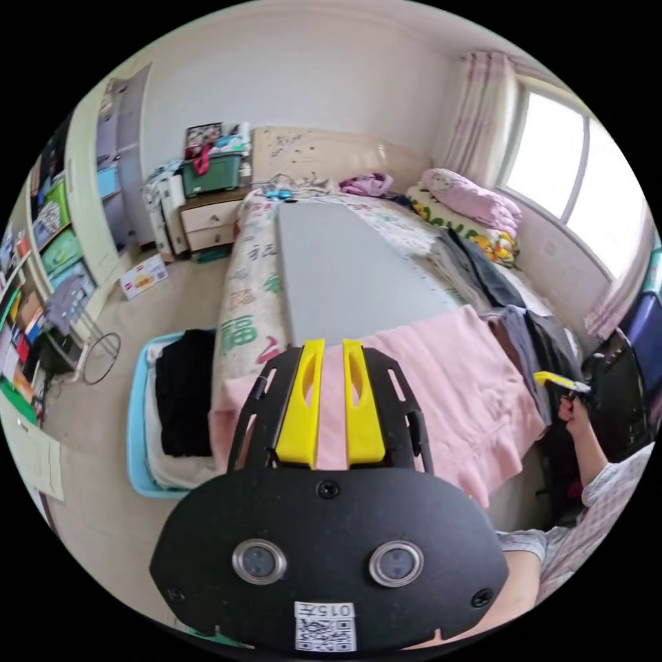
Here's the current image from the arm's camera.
Would the spot at column 425, row 349 be more than 10 in from the camera in this shot? Answer: yep
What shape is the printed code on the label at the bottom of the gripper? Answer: Square
I want the one farther from the camera, the grey board seen at column 338, row 268 or the spot at column 459, row 456. Answer: the grey board seen at column 338, row 268
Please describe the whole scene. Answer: A gripper with yellow fingers points towards a bed that has a flat grey board and several garments laid on it. A light blue tub of clothes sits on the floor to the left, near shelves full of assorted items. There is a bright window with curtains on the right, and a person's hand is visible holding another yellow and black device.
Looking at this photo, what's the depth of the pink long-sleeve garment seen at column 447, row 372? Answer: 14.0 in
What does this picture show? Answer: It shows a bedroom seen from a gripper, with clothes and a grey board on a bed and a tub of laundry on the floor.
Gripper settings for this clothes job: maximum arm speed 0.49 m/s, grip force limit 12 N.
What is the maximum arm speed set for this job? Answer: 0.49 m/s
Estimate depth: the spot at column 305, row 278. Answer: 22.0 in
